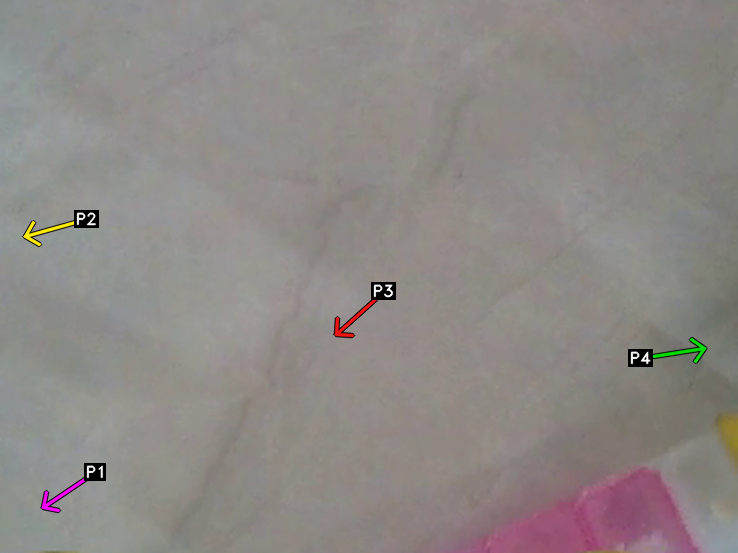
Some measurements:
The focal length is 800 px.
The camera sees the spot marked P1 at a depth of 22.3 centimetres.
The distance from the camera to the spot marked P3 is 25.1 centimetres.
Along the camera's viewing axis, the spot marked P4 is 26.9 centimetres out.
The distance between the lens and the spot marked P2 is 24.3 centimetres.
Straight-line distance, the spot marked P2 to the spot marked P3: 10.2 centimetres.
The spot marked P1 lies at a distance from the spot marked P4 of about 21.4 centimetres.
